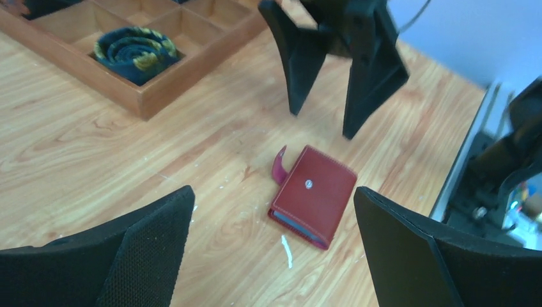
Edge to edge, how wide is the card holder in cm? 8.6cm
